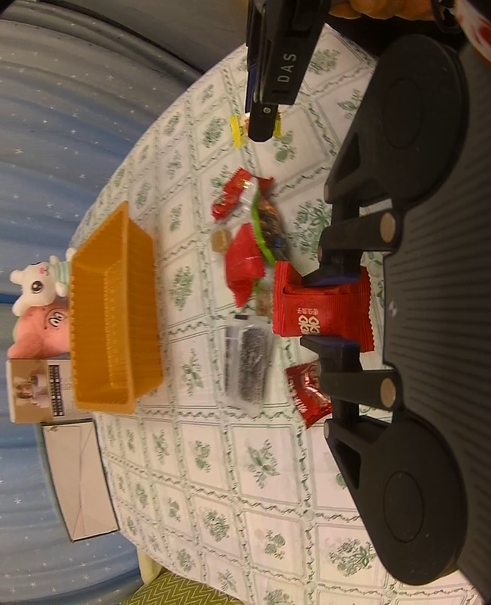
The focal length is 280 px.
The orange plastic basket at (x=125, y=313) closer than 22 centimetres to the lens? no
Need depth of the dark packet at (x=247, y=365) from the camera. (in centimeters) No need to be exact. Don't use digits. twenty-four centimetres
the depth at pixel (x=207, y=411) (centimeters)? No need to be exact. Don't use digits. twenty-nine centimetres
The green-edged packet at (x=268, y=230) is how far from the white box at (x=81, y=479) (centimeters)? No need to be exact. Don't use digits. fifty-eight centimetres
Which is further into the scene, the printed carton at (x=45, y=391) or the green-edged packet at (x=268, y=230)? the printed carton
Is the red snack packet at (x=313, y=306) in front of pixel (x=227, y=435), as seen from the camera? yes
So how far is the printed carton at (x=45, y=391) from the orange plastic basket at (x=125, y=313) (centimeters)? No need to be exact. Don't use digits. thirty-five centimetres
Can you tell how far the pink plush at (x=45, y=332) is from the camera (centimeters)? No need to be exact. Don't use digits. fifty centimetres
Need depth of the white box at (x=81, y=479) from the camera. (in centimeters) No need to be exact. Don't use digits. forty-three centimetres
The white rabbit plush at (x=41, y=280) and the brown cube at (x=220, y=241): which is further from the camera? the white rabbit plush
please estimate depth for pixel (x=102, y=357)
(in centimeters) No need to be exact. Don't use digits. forty-four centimetres
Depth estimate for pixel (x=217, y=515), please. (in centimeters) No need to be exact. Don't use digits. twenty-seven centimetres
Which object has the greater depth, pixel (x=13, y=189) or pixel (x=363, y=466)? pixel (x=13, y=189)
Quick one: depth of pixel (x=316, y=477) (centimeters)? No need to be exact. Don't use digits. twenty centimetres
